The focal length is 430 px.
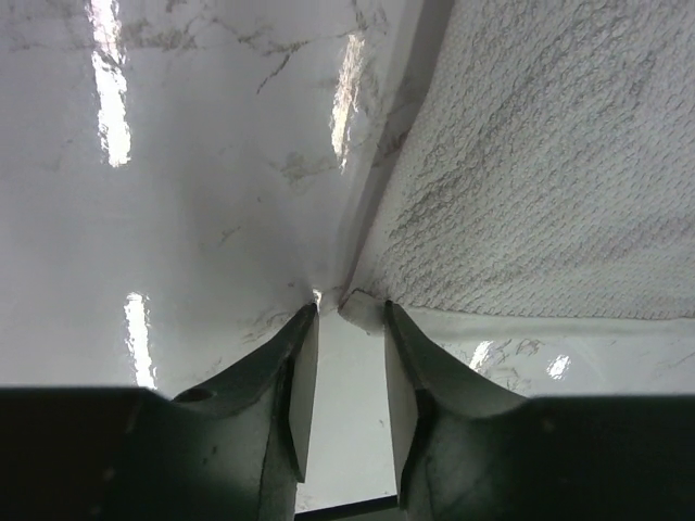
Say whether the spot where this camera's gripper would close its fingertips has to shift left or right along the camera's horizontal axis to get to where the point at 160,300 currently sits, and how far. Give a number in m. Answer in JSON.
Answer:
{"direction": "left", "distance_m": 0.058}

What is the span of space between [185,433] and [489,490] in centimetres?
3.2

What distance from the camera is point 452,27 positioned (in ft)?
0.351

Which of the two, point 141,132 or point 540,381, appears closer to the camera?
point 141,132

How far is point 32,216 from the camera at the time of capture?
4.19 inches

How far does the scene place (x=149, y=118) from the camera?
0.101 m

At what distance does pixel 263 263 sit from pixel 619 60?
12.0 centimetres

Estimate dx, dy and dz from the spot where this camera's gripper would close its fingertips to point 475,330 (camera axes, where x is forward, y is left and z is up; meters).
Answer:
(0.025, -0.052, -0.010)

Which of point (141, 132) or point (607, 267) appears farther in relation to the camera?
point (607, 267)

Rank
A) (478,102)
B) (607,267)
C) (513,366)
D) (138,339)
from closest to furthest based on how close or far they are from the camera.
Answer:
(478,102) < (138,339) < (607,267) < (513,366)

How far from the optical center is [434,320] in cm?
16.4

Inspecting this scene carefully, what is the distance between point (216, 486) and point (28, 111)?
9.3 cm

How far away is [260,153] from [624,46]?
4.18 inches

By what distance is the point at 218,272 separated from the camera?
5.18 inches

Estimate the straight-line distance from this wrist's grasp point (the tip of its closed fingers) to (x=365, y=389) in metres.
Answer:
0.053

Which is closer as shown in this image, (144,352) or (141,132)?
(141,132)

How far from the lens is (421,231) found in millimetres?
139

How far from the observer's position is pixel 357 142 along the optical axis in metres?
0.119

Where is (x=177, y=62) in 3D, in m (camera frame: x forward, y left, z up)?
(0.096, 0.040, 0.045)

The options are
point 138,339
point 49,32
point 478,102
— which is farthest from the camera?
point 138,339

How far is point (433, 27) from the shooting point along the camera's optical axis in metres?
0.107

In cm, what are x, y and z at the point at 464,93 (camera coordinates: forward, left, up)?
(11.5, -3.0, 4.6)

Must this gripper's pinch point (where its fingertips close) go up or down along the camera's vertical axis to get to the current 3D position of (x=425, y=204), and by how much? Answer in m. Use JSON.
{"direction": "up", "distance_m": 0.037}

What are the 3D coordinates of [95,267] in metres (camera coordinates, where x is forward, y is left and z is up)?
(0.119, 0.073, -0.002)

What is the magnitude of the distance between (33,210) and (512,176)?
134 mm

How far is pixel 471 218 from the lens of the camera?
5.50 inches

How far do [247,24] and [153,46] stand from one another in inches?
0.83
